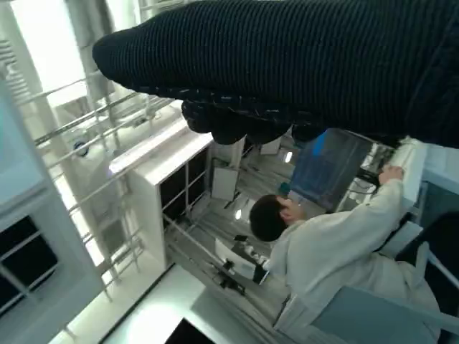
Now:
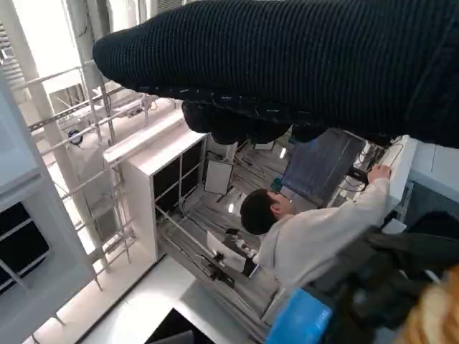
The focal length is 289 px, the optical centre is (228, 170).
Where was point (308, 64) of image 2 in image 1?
on the gripper
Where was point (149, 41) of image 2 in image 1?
on the gripper
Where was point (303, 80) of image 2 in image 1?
on the gripper
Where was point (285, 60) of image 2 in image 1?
on the gripper
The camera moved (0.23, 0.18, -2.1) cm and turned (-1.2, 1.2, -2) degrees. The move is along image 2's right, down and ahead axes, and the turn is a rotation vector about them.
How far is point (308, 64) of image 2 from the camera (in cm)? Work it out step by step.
Same point in image 1: it moves with the camera, so can't triangulate
Depth by eye ≈ 6.3 cm
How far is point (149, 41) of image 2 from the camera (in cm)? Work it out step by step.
Same point in image 1: it moves with the camera, so can't triangulate
Depth by eye ≈ 7.8 cm
